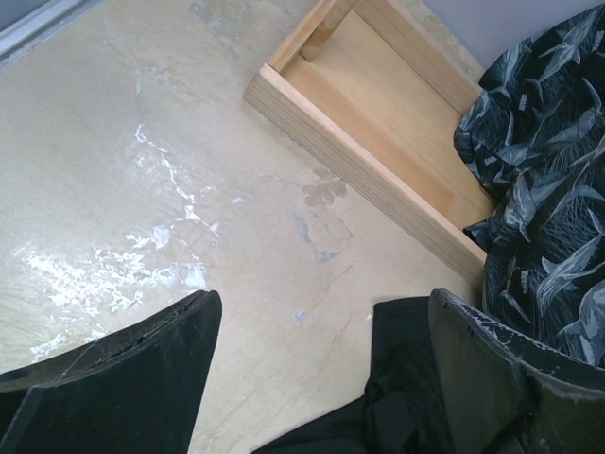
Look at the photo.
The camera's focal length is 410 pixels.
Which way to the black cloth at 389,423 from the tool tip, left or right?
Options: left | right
right
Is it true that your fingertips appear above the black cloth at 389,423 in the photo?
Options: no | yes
yes
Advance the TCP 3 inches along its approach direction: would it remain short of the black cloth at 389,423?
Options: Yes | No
No
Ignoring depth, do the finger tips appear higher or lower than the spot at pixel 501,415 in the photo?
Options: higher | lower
higher
